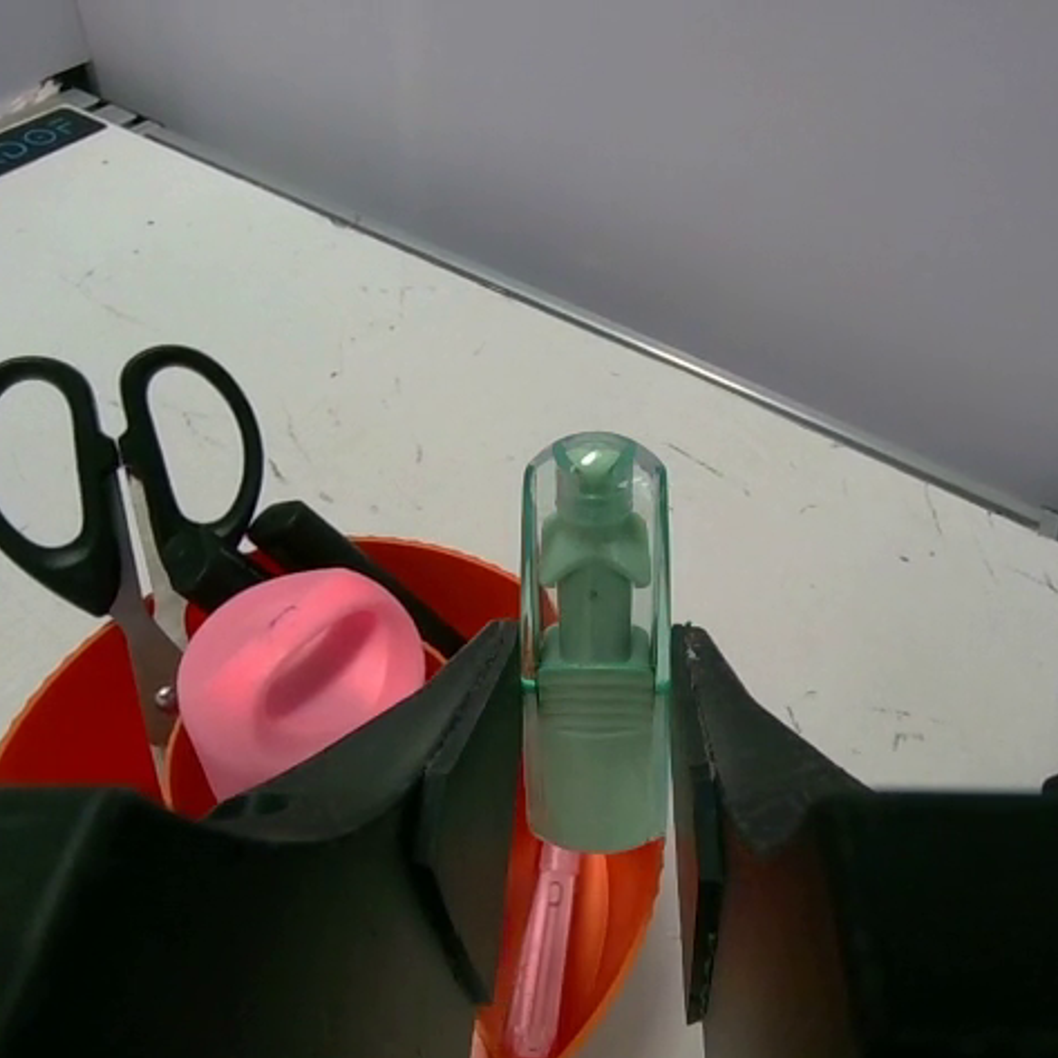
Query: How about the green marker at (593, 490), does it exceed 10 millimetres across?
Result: yes
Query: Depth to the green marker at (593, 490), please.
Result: Roughly 12.2 centimetres.
